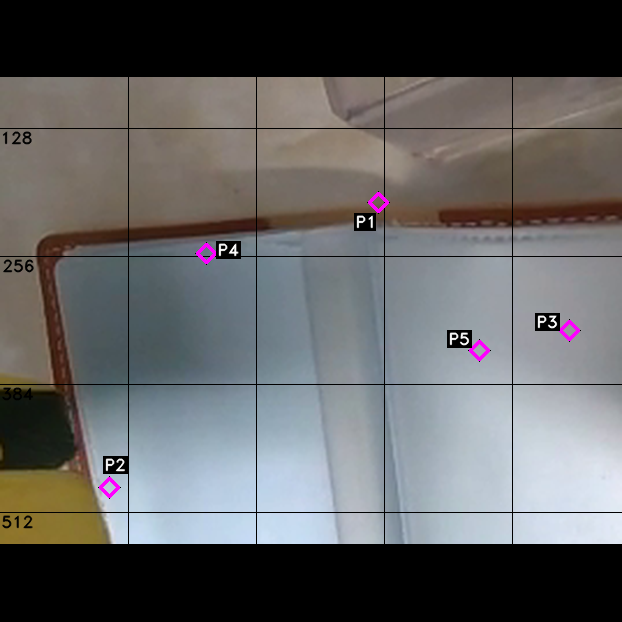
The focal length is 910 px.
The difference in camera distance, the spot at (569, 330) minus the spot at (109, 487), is -7.0 cm.
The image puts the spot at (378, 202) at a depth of 16.0 cm.
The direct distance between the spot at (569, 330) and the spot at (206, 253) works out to 7.1 cm.
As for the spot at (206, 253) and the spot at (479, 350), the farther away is the spot at (206, 253).
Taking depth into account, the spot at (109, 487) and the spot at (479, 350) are 9.0 cm apart.
